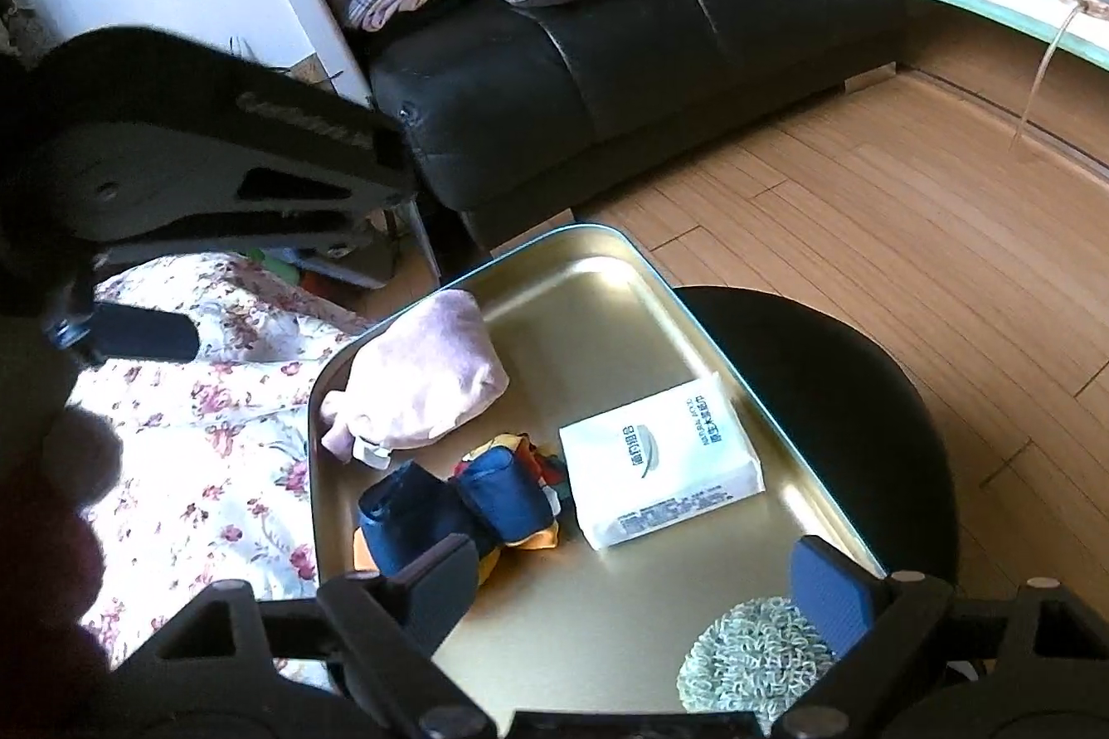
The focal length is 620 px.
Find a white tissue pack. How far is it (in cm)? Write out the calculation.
Location: (664, 462)
Edge pixels: (573, 491), (743, 429)
Size in the image = √((743 − 573)² + (491 − 429)²) = 181 px
Actual size ≈ 7.0 cm
Distance = focal length × actual size / size in the image = 620 × 7.0 / 181 = 24.0 cm
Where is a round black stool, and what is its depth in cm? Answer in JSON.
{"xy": [855, 379], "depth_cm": 35.5}
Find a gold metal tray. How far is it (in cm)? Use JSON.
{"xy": [623, 279], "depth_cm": 33.5}
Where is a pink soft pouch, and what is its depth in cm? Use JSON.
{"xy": [424, 379], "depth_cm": 27.1}
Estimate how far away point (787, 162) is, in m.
0.969
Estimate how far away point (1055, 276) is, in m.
0.696
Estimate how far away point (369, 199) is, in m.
0.109
